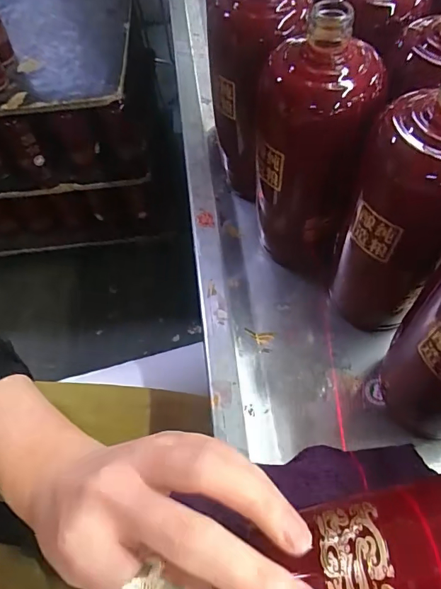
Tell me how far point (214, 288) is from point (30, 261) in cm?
101.2

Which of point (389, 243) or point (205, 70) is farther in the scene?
point (205, 70)

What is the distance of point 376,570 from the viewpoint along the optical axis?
0.161 meters

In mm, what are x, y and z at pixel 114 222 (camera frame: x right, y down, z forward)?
(-287, -193, 1186)

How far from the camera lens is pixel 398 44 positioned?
0.292 meters

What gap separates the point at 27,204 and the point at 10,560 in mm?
1046

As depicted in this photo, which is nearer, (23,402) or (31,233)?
(23,402)

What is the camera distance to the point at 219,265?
1.275 ft

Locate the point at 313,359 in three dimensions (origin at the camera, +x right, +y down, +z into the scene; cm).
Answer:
(7.4, 5.2, 33.6)

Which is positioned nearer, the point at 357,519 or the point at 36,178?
the point at 357,519

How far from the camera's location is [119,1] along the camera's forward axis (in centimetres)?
105.3

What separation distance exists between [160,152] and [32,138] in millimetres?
274

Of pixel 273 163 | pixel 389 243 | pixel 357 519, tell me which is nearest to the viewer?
pixel 357 519

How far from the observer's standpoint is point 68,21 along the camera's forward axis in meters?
1.037

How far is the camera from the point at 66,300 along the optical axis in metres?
1.209

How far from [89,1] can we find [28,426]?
45.13 inches

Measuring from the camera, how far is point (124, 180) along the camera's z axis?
1.032 meters

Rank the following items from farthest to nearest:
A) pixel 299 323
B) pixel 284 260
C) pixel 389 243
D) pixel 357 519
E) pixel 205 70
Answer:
pixel 205 70 > pixel 284 260 > pixel 299 323 > pixel 389 243 > pixel 357 519

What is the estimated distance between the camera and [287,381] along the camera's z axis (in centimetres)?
32.7

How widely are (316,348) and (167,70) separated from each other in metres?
1.835

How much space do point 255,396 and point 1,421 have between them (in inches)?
6.60

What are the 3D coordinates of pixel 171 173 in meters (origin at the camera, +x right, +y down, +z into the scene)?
(-0.115, -0.286, 1.036)

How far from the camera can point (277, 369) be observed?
0.333 metres
